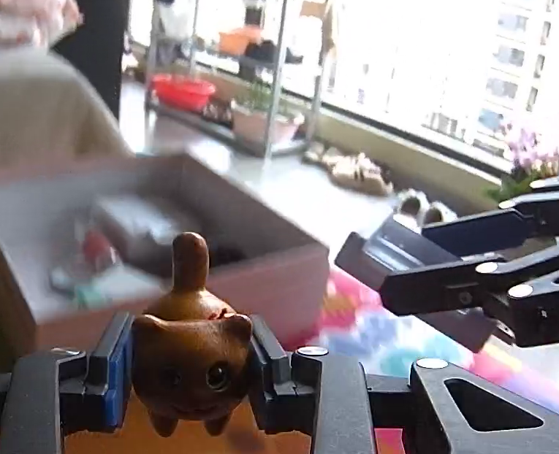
**Question:** Tell me how far into the scene the pink box @ 7,268 sits, measured from the camera. Reply in plain English.
**Answer:** The pink box @ 7,268 appears at a camera distance of 0.27 meters.

**Question:** Let me check the distance from the brown cat figurine @ 191,356 to the spot at pixel 496,95. Reply in plain English.
**Answer:** The actual distance between the brown cat figurine @ 191,356 and the spot at pixel 496,95 is close to 2.44 meters.

**Question:** At what distance from the camera does the brown cat figurine @ 191,356 appear? Reply in plain English.
**Answer:** The camera sees the brown cat figurine @ 191,356 at a depth of 0.12 meters.

**Question:** What is the direct line distance between the spot at pixel 229,295 and the pink box @ 7,268? Reply in plain English.
**Answer:** The spot at pixel 229,295 and the pink box @ 7,268 are 0.13 meters apart.

**Question:** Find the depth of the spot at pixel 41,170. Reply in plain English.
**Answer:** The spot at pixel 41,170 appears at a camera distance of 0.40 meters.

